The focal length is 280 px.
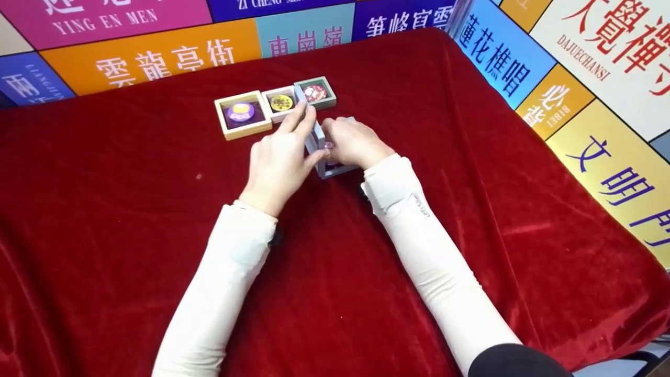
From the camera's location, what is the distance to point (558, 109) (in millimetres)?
570

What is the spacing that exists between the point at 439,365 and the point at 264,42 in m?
0.680

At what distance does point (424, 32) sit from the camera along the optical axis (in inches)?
27.93

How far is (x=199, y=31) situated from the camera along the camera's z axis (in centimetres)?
55.6

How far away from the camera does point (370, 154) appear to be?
1.258 ft

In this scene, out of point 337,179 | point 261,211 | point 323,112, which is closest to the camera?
point 261,211

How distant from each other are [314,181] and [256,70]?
1.048 ft

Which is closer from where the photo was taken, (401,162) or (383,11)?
(401,162)

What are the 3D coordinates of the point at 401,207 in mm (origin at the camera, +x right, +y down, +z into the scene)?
(98, 20, 370)

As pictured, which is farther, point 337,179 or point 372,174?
point 337,179

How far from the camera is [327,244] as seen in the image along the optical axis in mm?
425

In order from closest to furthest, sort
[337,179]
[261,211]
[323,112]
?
1. [261,211]
2. [337,179]
3. [323,112]

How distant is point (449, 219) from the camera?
18.13 inches

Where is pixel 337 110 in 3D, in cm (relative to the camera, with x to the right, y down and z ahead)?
(1.9, -16.9, 56.5)

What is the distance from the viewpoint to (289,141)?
342 mm

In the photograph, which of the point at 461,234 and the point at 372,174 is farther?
the point at 461,234

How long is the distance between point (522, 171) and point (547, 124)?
6.96 inches

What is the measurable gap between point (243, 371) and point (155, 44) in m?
0.607

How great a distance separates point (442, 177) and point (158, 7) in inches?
23.66

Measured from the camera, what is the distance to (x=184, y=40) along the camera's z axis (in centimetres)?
56.1

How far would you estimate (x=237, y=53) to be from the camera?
62.0cm

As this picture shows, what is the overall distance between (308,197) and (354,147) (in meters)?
0.121

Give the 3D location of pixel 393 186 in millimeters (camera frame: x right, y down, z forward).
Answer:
(88, -9, 372)
